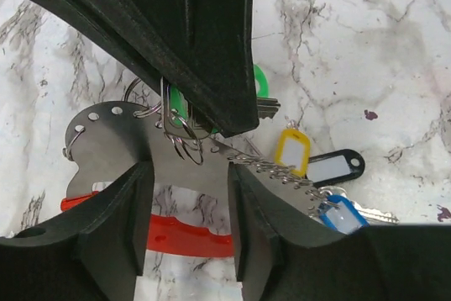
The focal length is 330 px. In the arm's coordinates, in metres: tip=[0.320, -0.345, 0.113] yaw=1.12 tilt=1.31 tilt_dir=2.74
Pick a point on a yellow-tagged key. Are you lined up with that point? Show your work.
Yellow-tagged key: pixel (295, 145)
Going straight down, the gripper lands at: (202, 188)
Error right in the image ≈ 0.056 m
Error up in the image ≈ 0.040 m
Image right, in the arm's axes = (cos(yaw), sin(yaw)) = (cos(1.12), sin(1.12)) = (0.436, 0.900)
Image up, in the arm's axes = (-sin(yaw), cos(yaw)) = (-0.900, 0.436)
Move = error right × image right + error up × image up = 0.056 × (0.436, 0.900) + 0.040 × (-0.900, 0.436) = (-0.012, 0.068) m
Target = tip + move = (0.320, -0.345) + (-0.012, 0.068) = (0.308, -0.277) m
Length of the move = √((-0.012)² + 0.068²) = 0.069 m
Lined up (within 0.02 m)? 0.069 ≥ 0.02, so no
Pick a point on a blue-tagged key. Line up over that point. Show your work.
Blue-tagged key: pixel (343, 219)
Going straight down, the gripper lands at: (202, 188)
Error right in the image ≈ 0.081 m
Error up in the image ≈ -0.009 m
Image right, in the arm's axes = (cos(yaw), sin(yaw)) = (cos(1.12), sin(1.12)) = (0.436, 0.900)
Image up, in the arm's axes = (-sin(yaw), cos(yaw)) = (-0.900, 0.436)
Move = error right × image right + error up × image up = 0.081 × (0.436, 0.900) + (-0.009) × (-0.900, 0.436) = (0.043, 0.069) m
Target = tip + move = (0.320, -0.345) + (0.043, 0.069) = (0.363, -0.276) m
Length of the move = √(0.043² + 0.069²) = 0.081 m
Lined up already (within 0.02 m)? 0.081 ≥ 0.02, so no
